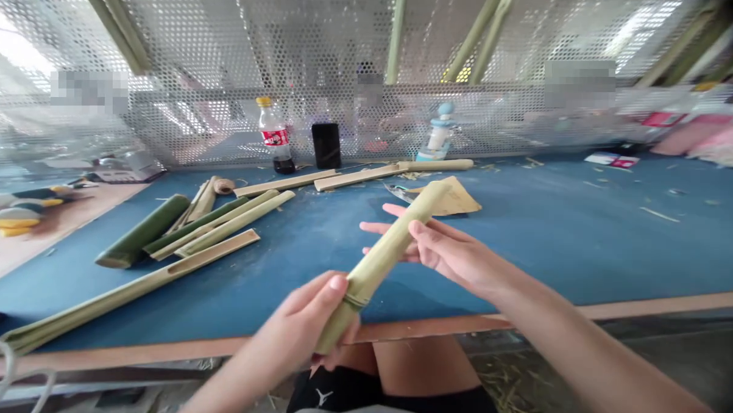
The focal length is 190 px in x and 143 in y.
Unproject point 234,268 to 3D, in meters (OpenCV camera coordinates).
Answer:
(-0.198, 0.124, 0.265)

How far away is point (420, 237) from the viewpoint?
7.44 inches

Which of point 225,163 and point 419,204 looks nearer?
point 419,204

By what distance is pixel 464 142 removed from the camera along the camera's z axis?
0.795m

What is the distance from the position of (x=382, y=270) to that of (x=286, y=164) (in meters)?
0.488

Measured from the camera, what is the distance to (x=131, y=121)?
1.368ft

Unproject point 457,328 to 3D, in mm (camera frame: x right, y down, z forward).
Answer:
(102, 185, 235)

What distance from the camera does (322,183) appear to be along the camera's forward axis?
48.5 cm

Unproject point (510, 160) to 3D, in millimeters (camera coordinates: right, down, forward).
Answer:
(450, -191, 679)

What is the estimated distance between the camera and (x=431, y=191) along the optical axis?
216 millimetres

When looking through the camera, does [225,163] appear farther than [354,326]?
Yes

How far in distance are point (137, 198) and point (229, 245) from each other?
0.379m

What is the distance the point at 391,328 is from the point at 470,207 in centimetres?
31.1

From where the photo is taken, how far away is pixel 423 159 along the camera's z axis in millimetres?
619

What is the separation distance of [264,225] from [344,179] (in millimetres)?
252

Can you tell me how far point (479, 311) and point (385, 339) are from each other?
0.123 meters

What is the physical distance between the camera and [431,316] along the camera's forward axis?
0.239 metres

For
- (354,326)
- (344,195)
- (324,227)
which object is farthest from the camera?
(344,195)

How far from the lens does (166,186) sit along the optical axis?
46.2cm

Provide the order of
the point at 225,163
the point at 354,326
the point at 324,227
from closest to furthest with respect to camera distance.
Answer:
the point at 354,326, the point at 324,227, the point at 225,163

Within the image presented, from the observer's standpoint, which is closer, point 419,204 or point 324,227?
point 419,204

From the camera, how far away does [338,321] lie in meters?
0.166

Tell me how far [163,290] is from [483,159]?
0.869 metres
